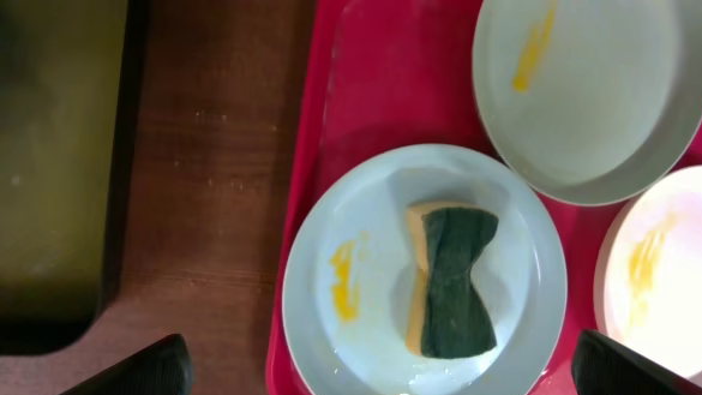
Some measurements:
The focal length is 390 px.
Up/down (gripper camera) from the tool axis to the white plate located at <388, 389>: down
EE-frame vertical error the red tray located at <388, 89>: up by 3.5 centimeters
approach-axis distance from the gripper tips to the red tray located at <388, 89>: 19.4 centimeters
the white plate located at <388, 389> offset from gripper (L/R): right by 0.3 centimeters
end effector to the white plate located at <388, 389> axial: 10.9 centimeters
